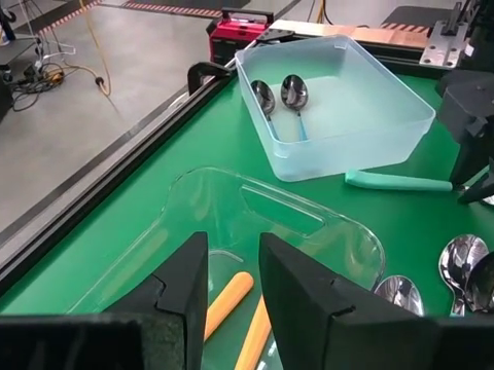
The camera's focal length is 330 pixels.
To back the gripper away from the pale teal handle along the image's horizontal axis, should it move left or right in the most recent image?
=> Left.
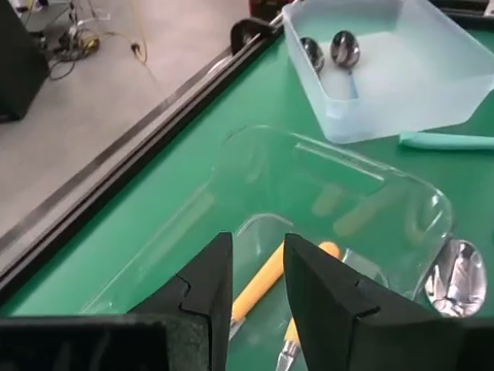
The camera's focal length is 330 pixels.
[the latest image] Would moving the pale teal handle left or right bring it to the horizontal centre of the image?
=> Left.
